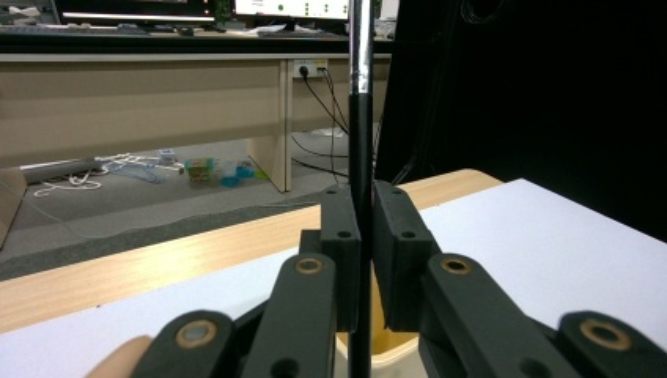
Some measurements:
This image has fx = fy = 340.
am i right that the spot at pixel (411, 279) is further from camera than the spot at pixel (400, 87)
no
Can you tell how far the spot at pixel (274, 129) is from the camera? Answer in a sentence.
The camera sees the spot at pixel (274, 129) at a depth of 5.2 feet.
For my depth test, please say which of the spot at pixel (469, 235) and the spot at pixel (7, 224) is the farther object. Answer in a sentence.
Of the two, the spot at pixel (469, 235) and the spot at pixel (7, 224), the farther is the spot at pixel (7, 224).
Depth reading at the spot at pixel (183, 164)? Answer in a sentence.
The distance from the camera to the spot at pixel (183, 164) is 6.2 feet.
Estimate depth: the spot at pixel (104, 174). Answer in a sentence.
From where the picture was taken, the spot at pixel (104, 174) is about 6.0 feet away.
